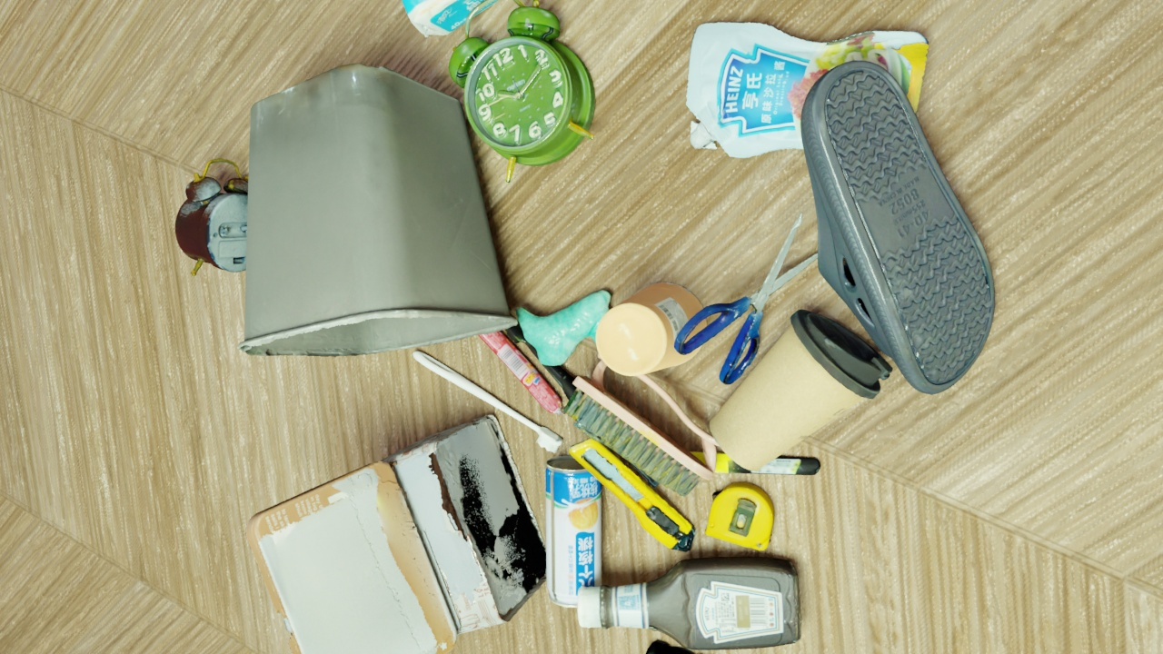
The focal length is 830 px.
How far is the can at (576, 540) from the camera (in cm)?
79.5
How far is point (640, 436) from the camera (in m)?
0.708
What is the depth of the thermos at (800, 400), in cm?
69.9
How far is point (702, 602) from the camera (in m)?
0.726
